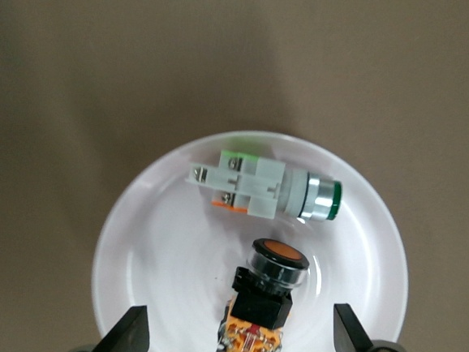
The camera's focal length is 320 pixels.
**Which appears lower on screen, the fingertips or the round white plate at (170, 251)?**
The fingertips

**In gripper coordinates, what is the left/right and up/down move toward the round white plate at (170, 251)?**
Left: 1.8 inches, up: 0.8 inches

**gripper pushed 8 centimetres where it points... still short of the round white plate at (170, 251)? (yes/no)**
No

